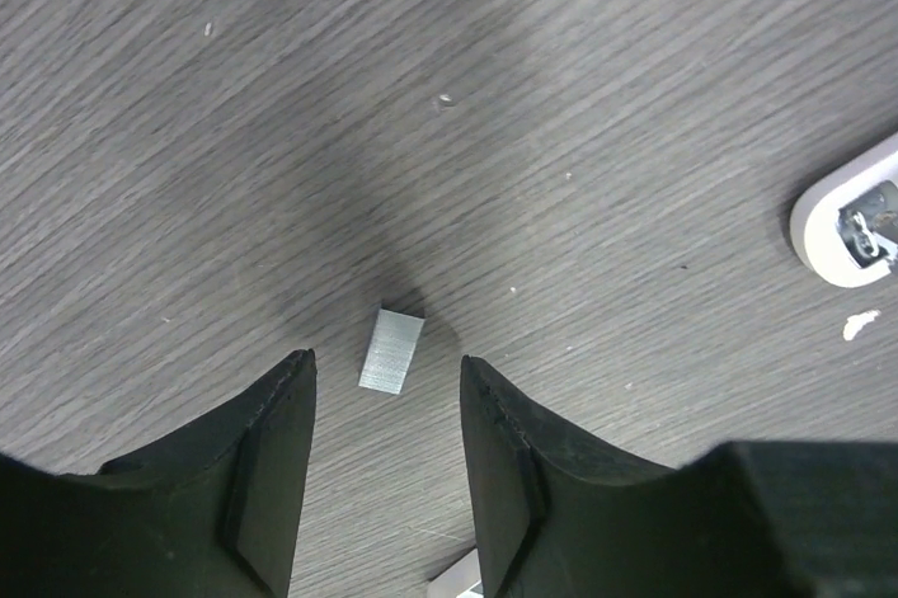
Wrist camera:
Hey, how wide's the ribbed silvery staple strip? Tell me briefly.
To grasp the ribbed silvery staple strip, the gripper must open about 0.012 m.

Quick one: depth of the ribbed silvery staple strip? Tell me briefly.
The ribbed silvery staple strip appears at a camera distance of 0.154 m.

